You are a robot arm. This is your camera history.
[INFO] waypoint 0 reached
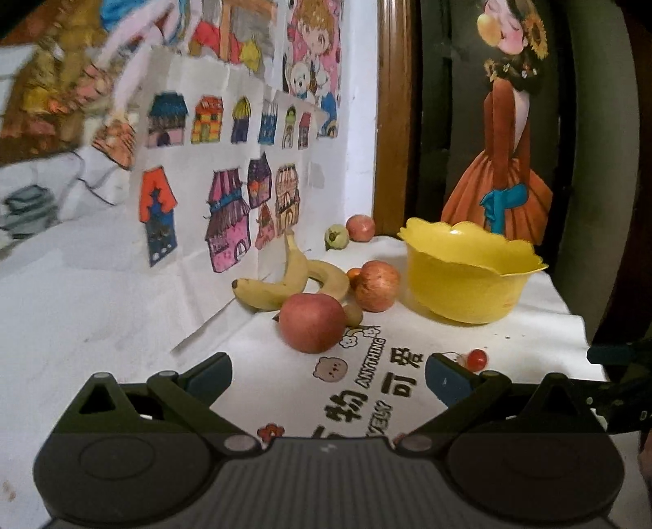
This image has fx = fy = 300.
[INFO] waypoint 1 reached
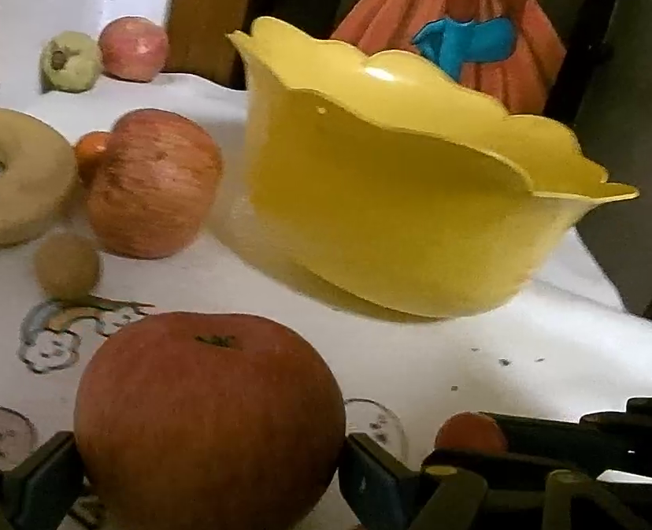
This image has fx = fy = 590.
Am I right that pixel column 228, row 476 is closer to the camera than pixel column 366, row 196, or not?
yes
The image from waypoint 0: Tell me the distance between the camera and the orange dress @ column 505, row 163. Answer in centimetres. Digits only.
88.1
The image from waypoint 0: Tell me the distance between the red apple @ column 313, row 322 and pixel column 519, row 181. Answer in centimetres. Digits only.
104.6
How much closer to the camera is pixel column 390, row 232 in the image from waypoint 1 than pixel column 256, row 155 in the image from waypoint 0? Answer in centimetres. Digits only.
9.7
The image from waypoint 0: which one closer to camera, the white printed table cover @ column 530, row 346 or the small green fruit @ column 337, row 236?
white printed table cover
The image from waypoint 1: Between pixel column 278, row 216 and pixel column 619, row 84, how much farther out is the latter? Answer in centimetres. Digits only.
111.4
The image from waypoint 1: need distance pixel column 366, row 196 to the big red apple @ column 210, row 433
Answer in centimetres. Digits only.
13.2
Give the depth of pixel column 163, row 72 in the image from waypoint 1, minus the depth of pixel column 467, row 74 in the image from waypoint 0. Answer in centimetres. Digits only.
-18.0
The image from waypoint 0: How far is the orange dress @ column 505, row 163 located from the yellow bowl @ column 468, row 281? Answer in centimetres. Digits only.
85.1
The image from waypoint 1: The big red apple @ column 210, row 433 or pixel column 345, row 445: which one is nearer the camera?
big red apple @ column 210, row 433
